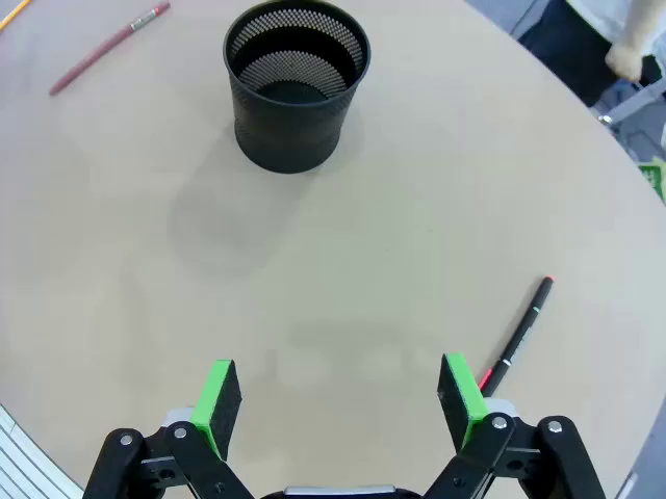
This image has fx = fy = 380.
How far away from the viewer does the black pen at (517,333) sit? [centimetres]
Estimated at 28.2 cm.
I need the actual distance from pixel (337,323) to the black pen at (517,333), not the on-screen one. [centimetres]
I'd say 15.0 cm.
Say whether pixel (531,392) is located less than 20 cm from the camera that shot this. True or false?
False
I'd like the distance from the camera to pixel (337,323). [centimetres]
Somewhere near 26.7 cm.
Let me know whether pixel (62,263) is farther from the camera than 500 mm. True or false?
False
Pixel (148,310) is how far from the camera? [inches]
The camera is 9.7 in from pixel (148,310).
